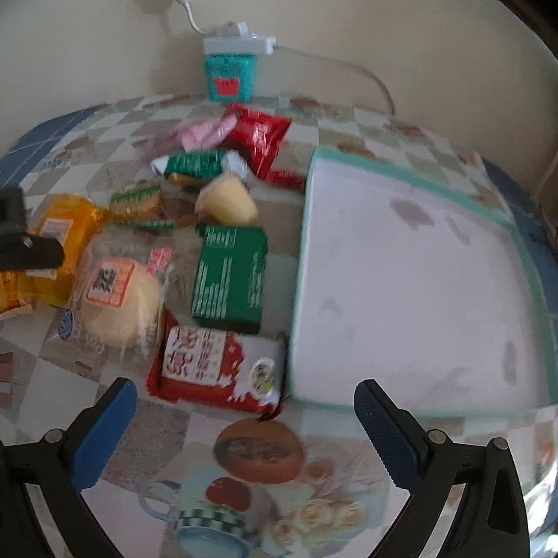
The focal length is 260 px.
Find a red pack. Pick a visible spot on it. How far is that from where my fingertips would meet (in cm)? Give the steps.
Where the fingertips would meet: pixel (246, 375), depth ≈ 12.9 cm
Red pack: pixel (221, 368), depth ≈ 13.5 cm
Ahead = object depth - fingertip depth = 13.5 - 12.9 = 0.6 cm
Right of the fingertips ≈ -1.3 cm
Down from the fingertips ≈ -0.2 cm
Total distance = sqrt(ahead^2 + right^2 + down^2) = sqrt(0.6^2 + (-1.3)^2 + (-0.2)^2) = 1.4 cm
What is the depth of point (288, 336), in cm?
17.0
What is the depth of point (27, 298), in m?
0.162
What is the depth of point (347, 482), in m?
0.124
